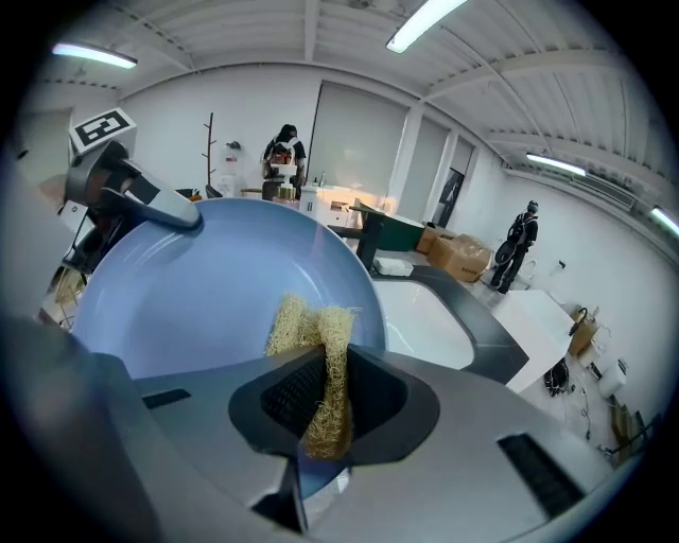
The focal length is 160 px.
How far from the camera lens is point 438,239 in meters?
2.352

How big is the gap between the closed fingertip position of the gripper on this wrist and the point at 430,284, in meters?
0.514

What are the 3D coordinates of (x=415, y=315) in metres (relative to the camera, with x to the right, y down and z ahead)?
(0.193, 0.123, 0.377)

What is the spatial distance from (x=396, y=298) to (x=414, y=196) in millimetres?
3159

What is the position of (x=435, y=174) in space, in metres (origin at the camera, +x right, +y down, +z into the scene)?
(1.942, -1.878, 2.687)

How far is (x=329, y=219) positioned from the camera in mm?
2330

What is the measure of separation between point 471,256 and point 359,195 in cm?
209.7

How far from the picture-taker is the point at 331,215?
2.313m

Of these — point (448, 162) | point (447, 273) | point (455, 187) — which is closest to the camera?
point (447, 273)

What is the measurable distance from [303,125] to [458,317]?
2889 mm

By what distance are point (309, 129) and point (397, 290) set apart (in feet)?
8.909

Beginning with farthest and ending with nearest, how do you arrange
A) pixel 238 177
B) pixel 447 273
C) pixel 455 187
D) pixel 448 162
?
1. pixel 455 187
2. pixel 448 162
3. pixel 238 177
4. pixel 447 273

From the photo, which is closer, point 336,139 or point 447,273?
point 447,273

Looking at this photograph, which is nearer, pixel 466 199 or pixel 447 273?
pixel 447 273

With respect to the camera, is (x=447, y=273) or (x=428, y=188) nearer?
(x=447, y=273)

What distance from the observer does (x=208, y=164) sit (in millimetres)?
1524

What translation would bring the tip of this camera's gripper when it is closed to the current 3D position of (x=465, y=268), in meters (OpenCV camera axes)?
(1.889, -0.030, 1.932)

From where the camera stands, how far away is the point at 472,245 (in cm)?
203.6

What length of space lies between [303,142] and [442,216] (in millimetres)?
3287

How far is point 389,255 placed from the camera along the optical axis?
2472 mm

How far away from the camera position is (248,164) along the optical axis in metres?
2.045

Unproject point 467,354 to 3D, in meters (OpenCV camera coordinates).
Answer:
(0.289, 0.198, 0.278)

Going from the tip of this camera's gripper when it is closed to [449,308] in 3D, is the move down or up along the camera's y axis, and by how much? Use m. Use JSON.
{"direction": "down", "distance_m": 0.070}

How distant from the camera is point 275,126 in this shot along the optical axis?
183.7cm

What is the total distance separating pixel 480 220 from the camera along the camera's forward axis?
3.078 m

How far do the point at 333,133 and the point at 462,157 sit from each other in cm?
276.3

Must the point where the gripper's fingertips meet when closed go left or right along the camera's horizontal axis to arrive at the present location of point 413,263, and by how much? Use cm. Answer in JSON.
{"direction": "right", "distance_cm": 115.2}
